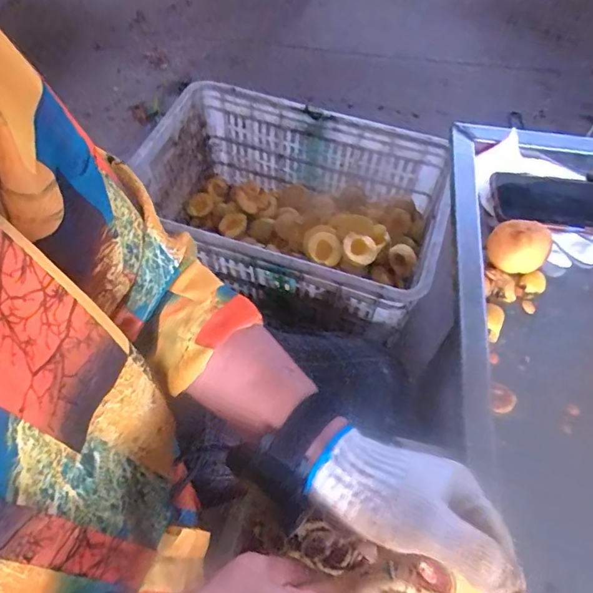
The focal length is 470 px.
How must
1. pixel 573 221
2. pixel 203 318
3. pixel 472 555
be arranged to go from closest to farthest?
1. pixel 472 555
2. pixel 203 318
3. pixel 573 221

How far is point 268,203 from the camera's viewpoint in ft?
3.410

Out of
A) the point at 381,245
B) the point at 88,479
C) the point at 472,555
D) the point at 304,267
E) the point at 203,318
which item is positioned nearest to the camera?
the point at 472,555

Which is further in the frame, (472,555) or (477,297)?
(477,297)

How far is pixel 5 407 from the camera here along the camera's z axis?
20.3 centimetres

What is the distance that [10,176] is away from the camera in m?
0.206

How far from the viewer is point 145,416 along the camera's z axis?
0.999 feet

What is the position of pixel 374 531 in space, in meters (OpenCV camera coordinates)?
(0.043, 0.130, 0.258)

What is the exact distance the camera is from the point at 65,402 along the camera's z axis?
23.9 centimetres

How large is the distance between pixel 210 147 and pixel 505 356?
79.8 centimetres

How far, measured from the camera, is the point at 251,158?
101.9cm

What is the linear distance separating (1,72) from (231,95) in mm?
761

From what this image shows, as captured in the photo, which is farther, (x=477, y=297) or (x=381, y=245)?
(x=381, y=245)

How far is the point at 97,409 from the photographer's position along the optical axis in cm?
26.6

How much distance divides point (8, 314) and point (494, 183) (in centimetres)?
53.3

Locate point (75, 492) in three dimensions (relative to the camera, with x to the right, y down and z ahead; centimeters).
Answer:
(-12.2, 10.8, 25.8)

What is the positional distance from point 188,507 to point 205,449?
0.160 ft

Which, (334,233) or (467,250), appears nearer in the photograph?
(467,250)

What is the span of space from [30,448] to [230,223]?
0.813 m

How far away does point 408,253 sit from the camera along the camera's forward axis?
80.5 centimetres

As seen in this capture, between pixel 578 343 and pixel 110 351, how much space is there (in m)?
0.447

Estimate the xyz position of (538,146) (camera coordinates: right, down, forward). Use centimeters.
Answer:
(29.6, -18.3, 57.0)

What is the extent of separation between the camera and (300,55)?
167.4 centimetres
